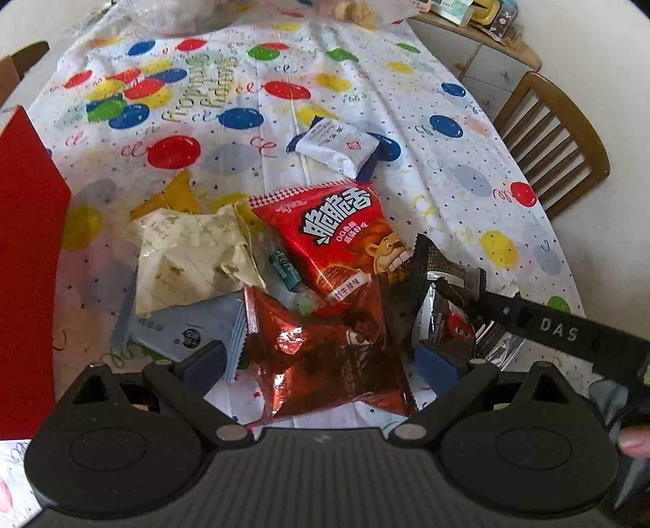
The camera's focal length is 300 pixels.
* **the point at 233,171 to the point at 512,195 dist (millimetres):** 307
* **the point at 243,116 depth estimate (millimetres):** 265
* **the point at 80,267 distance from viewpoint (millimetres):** 176
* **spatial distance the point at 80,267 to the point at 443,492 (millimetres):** 248
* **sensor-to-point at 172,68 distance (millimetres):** 289
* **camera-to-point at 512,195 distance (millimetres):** 303
